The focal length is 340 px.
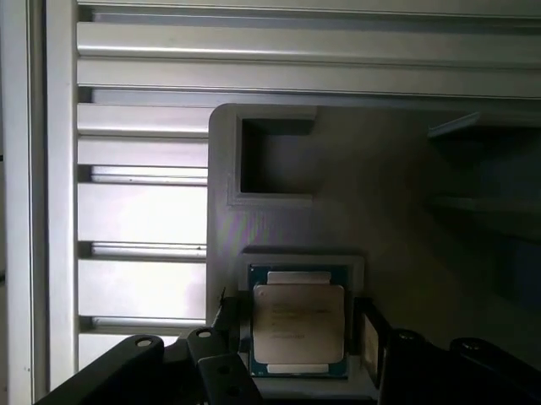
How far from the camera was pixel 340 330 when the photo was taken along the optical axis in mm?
154

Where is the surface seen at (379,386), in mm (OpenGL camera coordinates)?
(35, -58, -107)

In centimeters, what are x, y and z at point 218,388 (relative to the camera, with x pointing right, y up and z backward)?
(-1.2, -4.2, -7.7)

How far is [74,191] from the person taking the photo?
6.70 inches

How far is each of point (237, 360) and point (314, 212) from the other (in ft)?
0.294

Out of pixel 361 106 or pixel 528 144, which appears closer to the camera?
pixel 528 144

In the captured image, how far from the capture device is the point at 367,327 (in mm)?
133

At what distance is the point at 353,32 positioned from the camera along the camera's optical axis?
165 millimetres

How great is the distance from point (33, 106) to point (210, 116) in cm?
9.1

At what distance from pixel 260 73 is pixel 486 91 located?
115mm

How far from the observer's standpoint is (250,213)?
16.3cm

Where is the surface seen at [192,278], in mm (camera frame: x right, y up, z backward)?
(-41, -37, -173)

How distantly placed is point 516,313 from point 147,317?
19.0 cm

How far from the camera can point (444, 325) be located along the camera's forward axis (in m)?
0.168

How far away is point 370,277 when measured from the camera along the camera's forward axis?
16.6 cm

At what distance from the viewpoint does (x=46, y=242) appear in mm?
173

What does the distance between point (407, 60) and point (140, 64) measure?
0.439 ft

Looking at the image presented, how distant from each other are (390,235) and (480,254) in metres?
0.047

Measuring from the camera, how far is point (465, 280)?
0.546ft

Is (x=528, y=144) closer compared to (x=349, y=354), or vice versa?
(x=528, y=144)

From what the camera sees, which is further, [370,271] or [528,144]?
[370,271]
